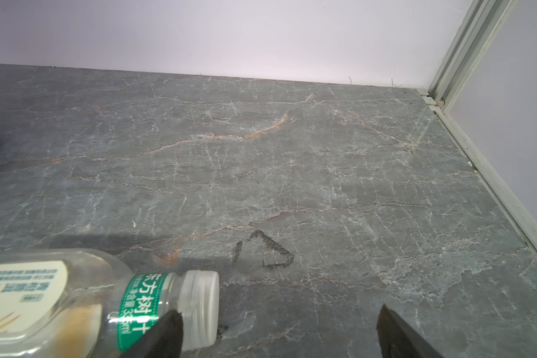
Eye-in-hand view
Input: distance from fingertips to the white cap at column 201, row 309? Give it in m.
Output: about 0.053m
